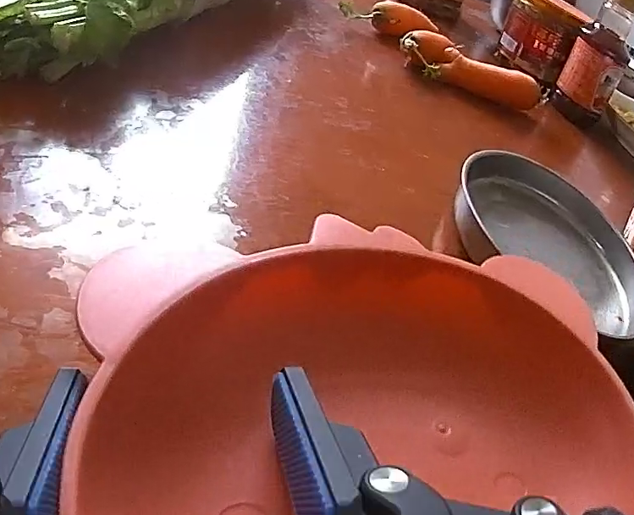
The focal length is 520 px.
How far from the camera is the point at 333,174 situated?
27.2cm

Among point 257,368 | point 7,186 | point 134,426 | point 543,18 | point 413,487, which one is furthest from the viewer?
point 543,18

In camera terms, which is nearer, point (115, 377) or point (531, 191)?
point (115, 377)

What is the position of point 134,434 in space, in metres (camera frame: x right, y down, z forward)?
(-0.038, 0.039, 0.103)

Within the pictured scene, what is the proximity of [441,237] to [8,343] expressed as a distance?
0.675 feet

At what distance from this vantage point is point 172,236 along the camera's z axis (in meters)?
0.206

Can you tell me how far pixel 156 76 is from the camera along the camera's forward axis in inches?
11.50

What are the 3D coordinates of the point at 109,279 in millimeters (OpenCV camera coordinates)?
(-51, 6, 121)

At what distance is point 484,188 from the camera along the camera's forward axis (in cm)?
29.9

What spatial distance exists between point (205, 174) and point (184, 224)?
0.120ft

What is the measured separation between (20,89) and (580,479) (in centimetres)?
31.7

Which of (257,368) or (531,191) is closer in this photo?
(257,368)

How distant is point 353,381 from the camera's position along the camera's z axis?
0.148m

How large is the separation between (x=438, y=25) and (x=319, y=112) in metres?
0.347

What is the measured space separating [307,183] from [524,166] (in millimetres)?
152

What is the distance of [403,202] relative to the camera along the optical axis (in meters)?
0.275

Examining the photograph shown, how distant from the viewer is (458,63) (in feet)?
1.342

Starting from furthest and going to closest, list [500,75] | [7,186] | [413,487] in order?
[500,75]
[7,186]
[413,487]

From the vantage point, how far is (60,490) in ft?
0.259

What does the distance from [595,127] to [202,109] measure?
44.0 centimetres

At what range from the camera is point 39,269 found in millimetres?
173

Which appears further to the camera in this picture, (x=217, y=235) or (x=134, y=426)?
(x=217, y=235)

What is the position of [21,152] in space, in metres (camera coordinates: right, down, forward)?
(-0.137, -0.050, 0.212)
